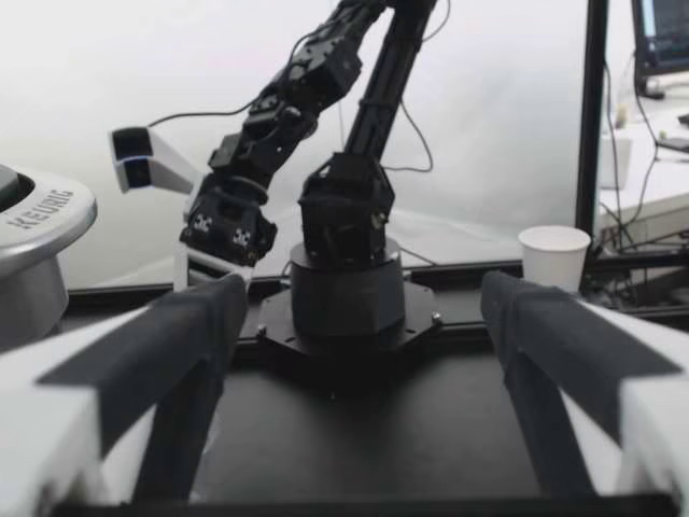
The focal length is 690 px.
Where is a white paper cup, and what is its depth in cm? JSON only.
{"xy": [554, 253], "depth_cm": 72.8}
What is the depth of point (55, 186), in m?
0.25
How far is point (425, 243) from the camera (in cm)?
96.3
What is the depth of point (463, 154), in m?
0.95
